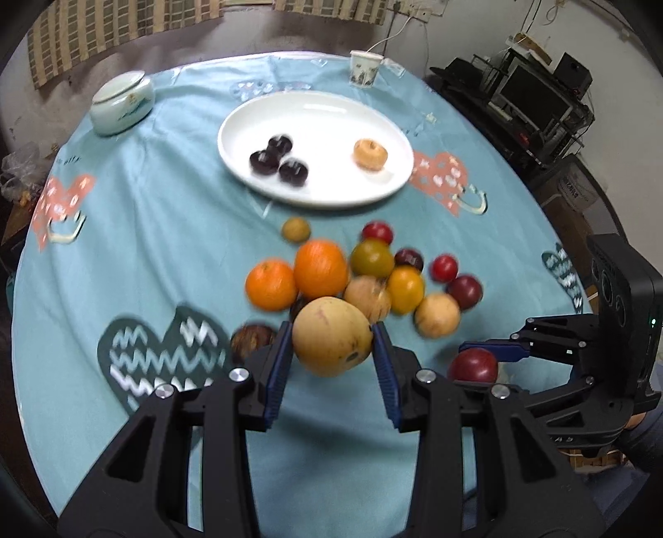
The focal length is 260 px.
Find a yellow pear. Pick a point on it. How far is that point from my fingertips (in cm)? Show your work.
Where the fingertips would meet: pixel (331, 329), depth ≈ 13.1 cm
Yellow pear: pixel (332, 342), depth ≈ 9.9 cm
Forward = object depth − fingertip depth = 9.9 − 13.1 = -3.2 cm
Right of the fingertips ≈ 0.0 cm
Down from the fingertips ≈ -0.3 cm
Distance = √(forward² + right² + down²) = √((-3.2)² + 0.0² + (-0.3)²) = 3.2 cm
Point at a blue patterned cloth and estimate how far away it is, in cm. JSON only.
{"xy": [145, 232], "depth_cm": 21.5}
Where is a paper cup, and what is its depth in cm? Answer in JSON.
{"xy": [364, 68], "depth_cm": 42.0}
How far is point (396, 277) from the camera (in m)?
0.22
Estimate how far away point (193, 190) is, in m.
0.25
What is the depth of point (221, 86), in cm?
37.4
